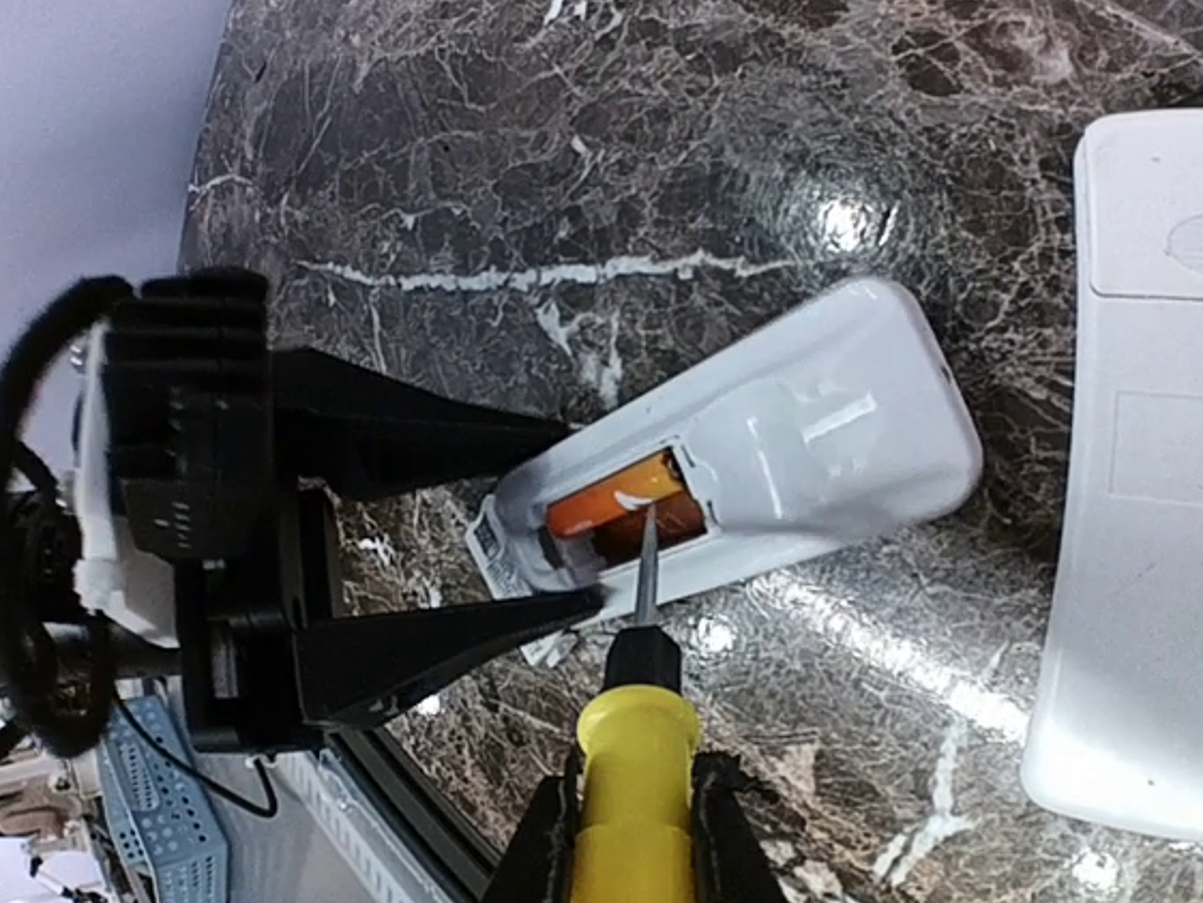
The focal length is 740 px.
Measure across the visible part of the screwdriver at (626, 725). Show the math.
Actual size ~ 1.8 cm
Endpoints: (577, 725), (698, 726)
Apparent size = sqrt((698 - 577)**2 + (726 - 725)**2) = 121 px
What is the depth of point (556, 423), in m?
0.20
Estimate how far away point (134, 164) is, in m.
0.47
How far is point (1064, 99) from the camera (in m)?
0.12
